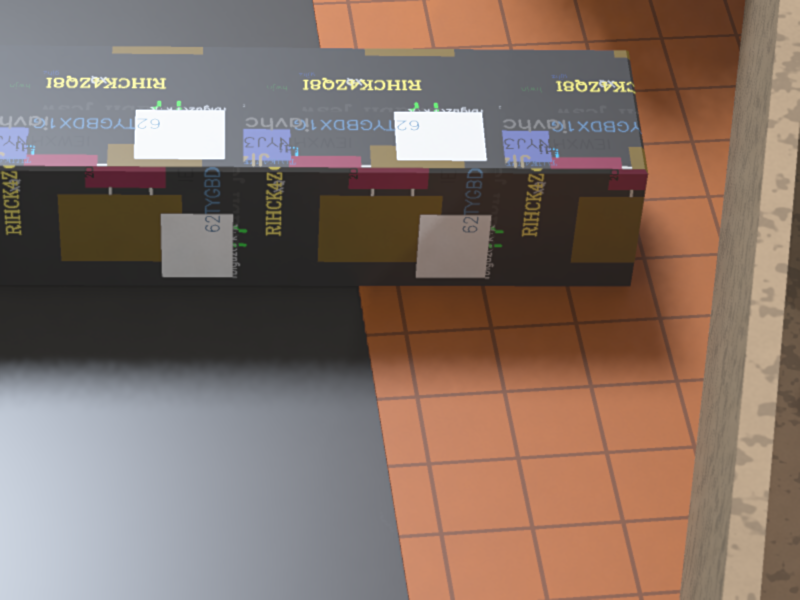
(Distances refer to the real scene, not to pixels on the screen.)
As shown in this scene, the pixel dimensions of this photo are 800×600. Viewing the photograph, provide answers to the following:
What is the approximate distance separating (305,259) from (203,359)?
0.034m

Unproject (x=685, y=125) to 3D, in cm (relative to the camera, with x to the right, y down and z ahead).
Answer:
(7.2, -4.4, 67.0)

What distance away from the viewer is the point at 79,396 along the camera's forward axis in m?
0.598

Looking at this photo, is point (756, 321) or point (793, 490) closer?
point (756, 321)

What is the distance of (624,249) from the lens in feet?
2.031

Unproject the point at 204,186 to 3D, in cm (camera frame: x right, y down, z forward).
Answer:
(-4.4, -2.5, 59.9)

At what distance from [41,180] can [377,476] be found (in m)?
0.100

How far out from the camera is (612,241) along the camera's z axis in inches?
24.30

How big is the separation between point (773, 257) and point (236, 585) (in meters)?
0.155

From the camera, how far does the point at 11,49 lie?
2.035 feet

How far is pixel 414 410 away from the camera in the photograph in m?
0.598

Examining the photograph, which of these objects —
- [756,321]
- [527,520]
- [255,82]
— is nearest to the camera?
[756,321]

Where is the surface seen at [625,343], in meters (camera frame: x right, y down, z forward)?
(0.052, 0.010, 0.616)

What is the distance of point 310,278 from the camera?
621 mm

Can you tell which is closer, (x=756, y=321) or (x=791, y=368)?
(x=756, y=321)

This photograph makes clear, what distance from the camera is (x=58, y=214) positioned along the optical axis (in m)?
0.603

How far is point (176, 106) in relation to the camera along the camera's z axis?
0.609m

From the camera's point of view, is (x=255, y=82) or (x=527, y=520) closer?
(x=527, y=520)

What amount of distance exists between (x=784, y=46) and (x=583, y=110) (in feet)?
0.370

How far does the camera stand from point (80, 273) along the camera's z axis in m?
0.617

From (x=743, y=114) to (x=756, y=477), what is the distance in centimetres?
19.2

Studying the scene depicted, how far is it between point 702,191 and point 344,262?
0.096m

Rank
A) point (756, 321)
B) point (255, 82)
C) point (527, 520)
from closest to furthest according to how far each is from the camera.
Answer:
point (756, 321) → point (527, 520) → point (255, 82)
